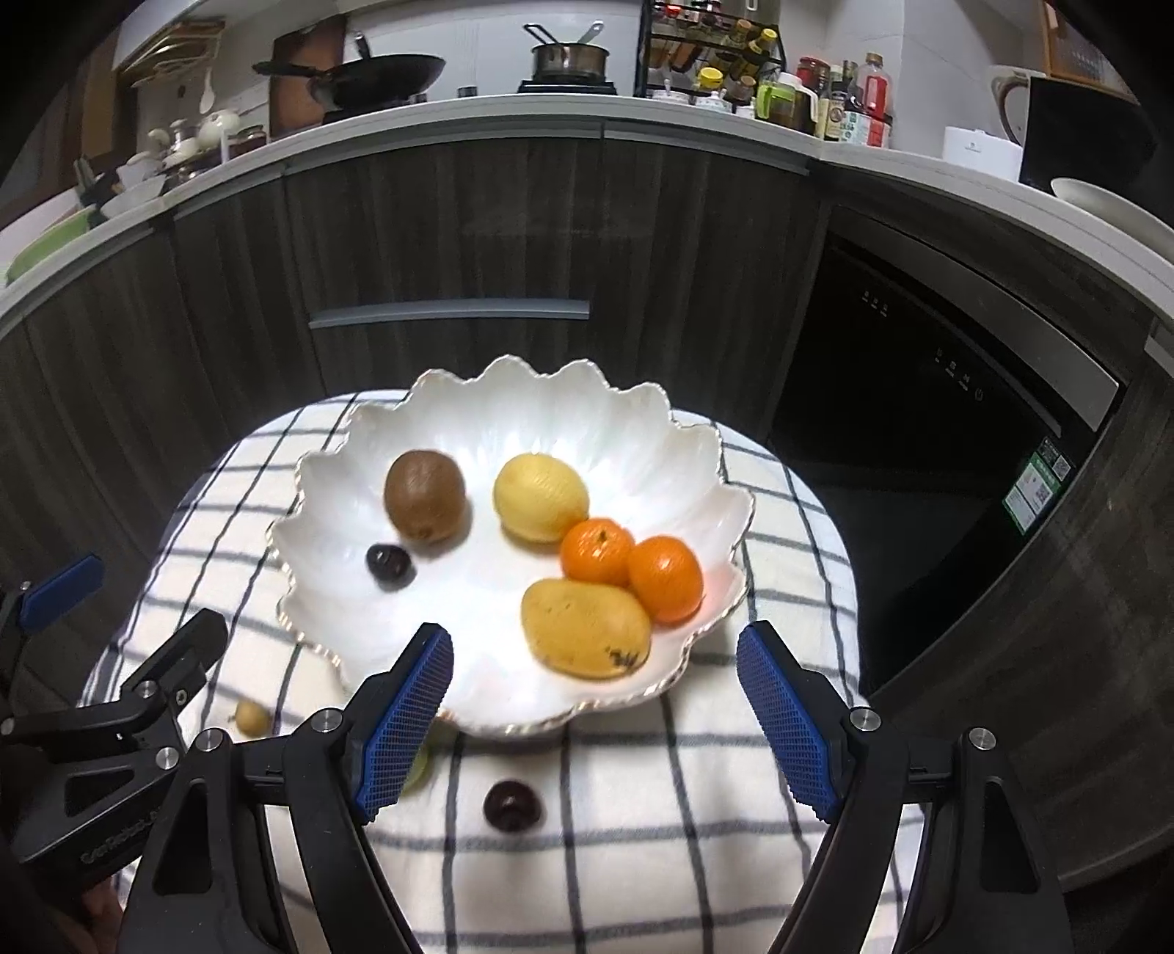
- If paint floods the photo upward from the bottom, does the lemon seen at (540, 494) stay clear of it longer than the dark cherry seen at (511, 803)?
= yes
- After exchanging the positions of the dark cherry seen at (511, 803) and the kiwi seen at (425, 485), would the camera see the kiwi as the nearer of the two?
= yes
- Which statement about distance from the camera is true: the dark cherry seen at (511, 803) is nearer or the lemon is nearer?
= the dark cherry is nearer
